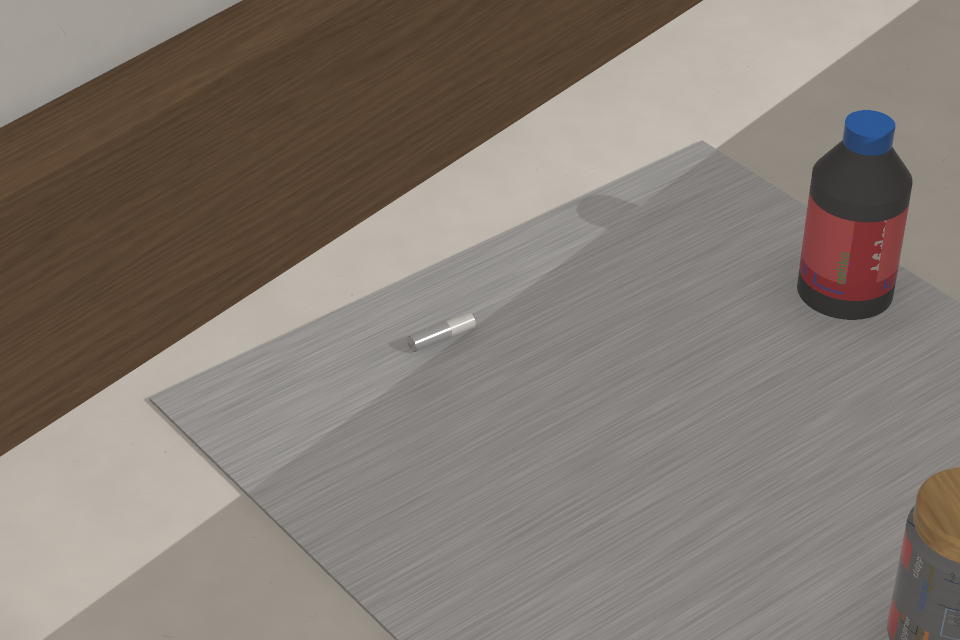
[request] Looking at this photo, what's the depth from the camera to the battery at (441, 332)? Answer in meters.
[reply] 1.26 meters
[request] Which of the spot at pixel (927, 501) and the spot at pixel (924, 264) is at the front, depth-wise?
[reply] The spot at pixel (927, 501)
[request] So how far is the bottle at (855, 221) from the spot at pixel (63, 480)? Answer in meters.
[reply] 0.49 meters
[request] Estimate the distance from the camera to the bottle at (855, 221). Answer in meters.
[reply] 1.24 meters
